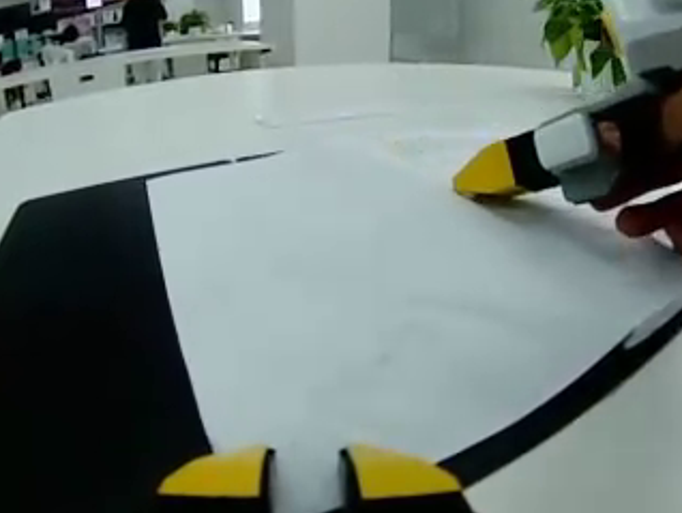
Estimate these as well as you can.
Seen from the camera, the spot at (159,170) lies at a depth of three hundred fifty-one millimetres.
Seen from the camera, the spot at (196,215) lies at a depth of two hundred sixty-eight millimetres.
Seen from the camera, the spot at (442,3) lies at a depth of two thousand nine hundred forty-two millimetres.
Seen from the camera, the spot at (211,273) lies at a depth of two hundred nine millimetres.
